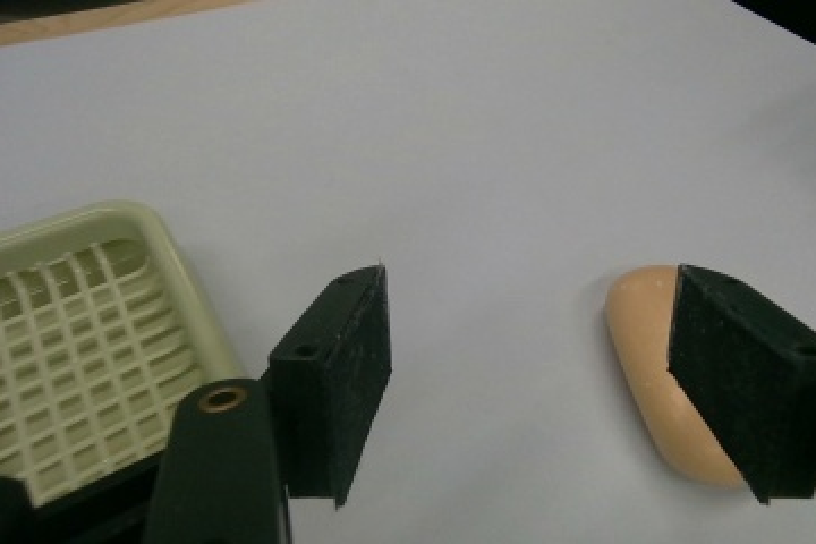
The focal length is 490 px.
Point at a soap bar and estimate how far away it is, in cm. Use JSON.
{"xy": [640, 302], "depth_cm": 20.0}
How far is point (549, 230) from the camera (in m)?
0.246
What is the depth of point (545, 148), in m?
0.285
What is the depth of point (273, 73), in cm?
30.0
